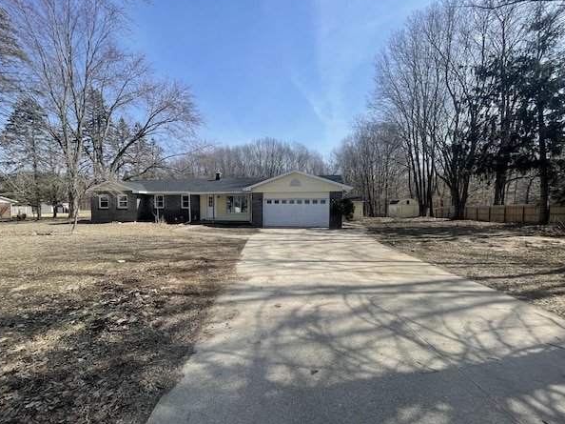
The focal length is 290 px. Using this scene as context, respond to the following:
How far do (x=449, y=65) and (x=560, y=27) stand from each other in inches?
535

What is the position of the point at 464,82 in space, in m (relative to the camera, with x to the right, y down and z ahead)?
(14.45, -10.27, 23.51)

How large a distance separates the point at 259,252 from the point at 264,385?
710cm

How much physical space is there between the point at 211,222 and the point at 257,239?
1047cm

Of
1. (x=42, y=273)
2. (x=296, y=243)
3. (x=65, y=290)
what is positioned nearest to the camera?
(x=65, y=290)

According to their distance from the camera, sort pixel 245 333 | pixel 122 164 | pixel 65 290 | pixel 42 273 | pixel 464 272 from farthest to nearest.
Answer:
1. pixel 122 164
2. pixel 464 272
3. pixel 42 273
4. pixel 65 290
5. pixel 245 333

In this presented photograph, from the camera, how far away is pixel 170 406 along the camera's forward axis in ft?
7.30

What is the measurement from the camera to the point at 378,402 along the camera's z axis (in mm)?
2298

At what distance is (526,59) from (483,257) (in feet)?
49.8

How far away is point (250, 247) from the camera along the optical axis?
1068 cm

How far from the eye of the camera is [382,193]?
45175mm

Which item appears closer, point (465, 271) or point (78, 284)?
point (78, 284)

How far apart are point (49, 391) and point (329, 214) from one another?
17.4 metres

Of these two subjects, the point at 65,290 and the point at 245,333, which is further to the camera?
the point at 65,290

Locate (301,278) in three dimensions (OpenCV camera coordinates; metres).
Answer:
(0.39, 1.42, 6.19)

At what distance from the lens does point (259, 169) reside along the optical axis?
50.1 meters

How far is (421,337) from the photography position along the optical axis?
3.49 meters

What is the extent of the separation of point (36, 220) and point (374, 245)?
104 feet

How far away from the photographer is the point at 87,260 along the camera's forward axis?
7181 millimetres

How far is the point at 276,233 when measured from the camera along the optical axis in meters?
15.3

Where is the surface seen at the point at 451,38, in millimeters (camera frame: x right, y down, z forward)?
(13601, -13960, 23872)

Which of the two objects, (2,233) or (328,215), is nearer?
(2,233)

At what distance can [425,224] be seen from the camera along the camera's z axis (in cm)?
2150
